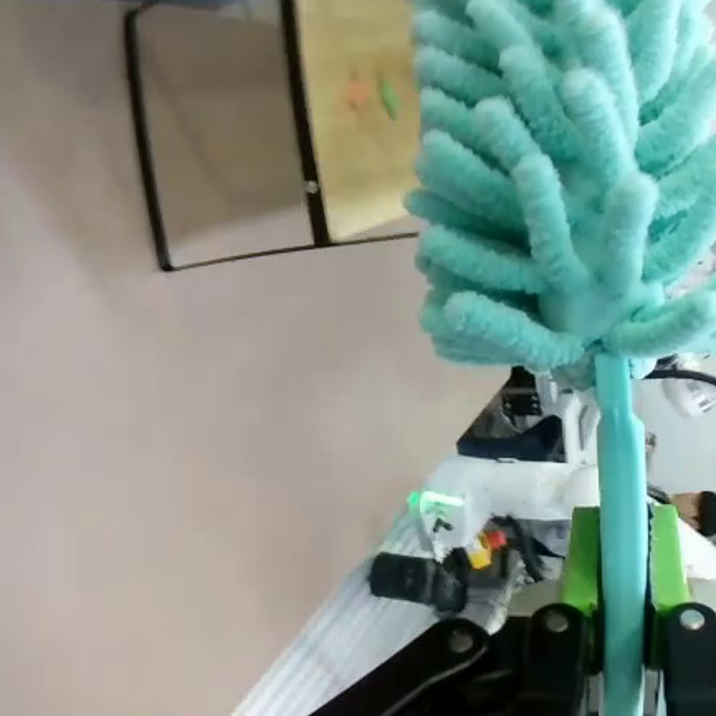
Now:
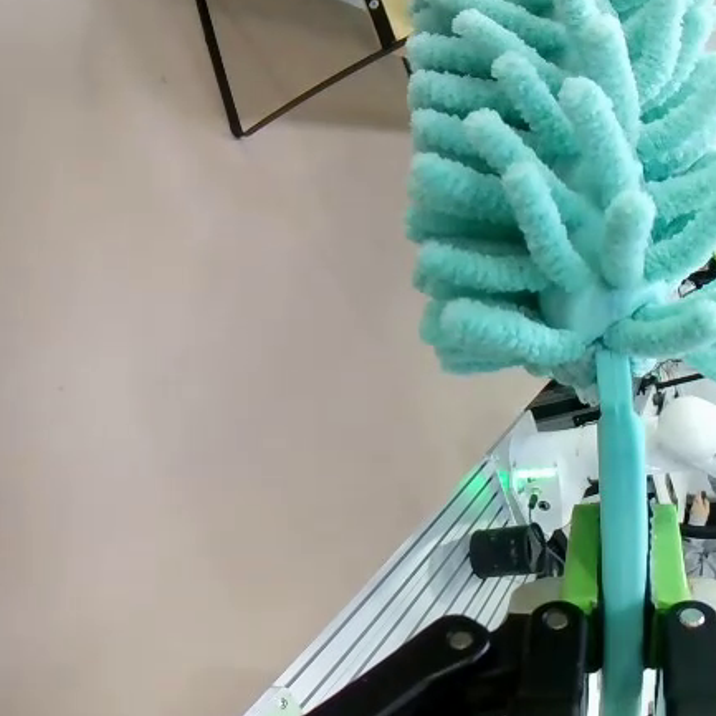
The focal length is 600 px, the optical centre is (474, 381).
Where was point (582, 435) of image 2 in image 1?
[498, 470]
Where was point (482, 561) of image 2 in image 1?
[380, 582]
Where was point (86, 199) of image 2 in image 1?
[8, 402]
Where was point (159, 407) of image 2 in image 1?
[90, 584]
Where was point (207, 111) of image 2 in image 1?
[133, 247]
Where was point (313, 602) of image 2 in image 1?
[218, 701]
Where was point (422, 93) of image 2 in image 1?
moved
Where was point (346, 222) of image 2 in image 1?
[277, 330]
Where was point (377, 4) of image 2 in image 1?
[314, 184]
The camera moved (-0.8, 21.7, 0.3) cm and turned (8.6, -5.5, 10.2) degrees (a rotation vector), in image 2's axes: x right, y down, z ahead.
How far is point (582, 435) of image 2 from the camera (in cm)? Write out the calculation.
Match in image 1: (498, 470)
Lens distortion: small
With the camera's turn undone = (498, 470) rotated by (-8.6, 5.5, -10.2) degrees = (582, 555)
Shift in y = 555 - 435 = 120 px
Pixels from centre = 555 - 381 = 174 px
Depth = (focal length × move down - pixels from centre × move ahead) / shift = (600 × 21.7 - 174 × 0.3) / 120 = (13020 - 52.2) / 120 = 12967.8 / 120 = 108.1 cm
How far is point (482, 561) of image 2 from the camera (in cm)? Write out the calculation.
Match in image 1: (380, 582)
Lens distortion: too large to triangulate
Depth by eye ≈ 90.9 cm
